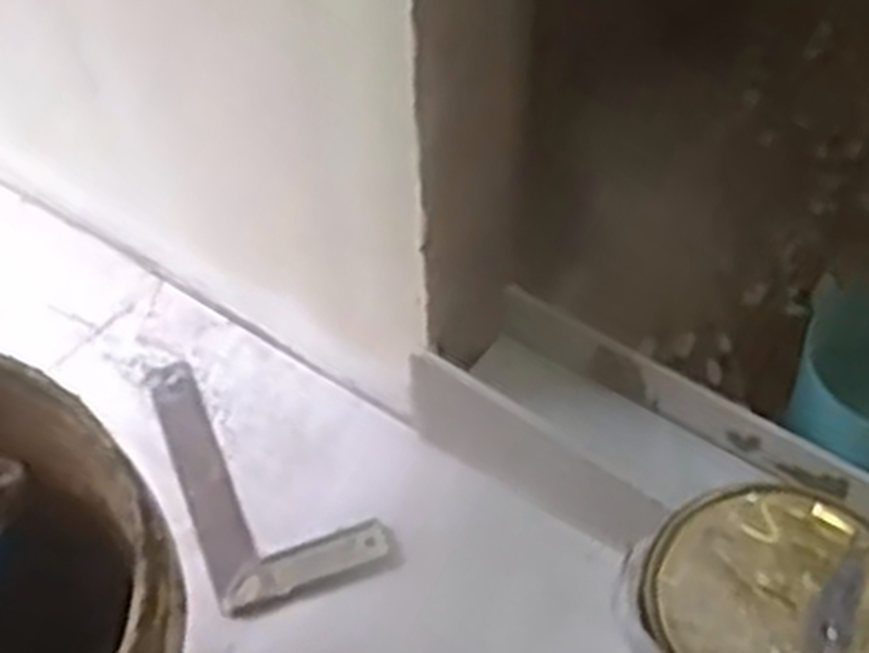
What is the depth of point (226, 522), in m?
0.977
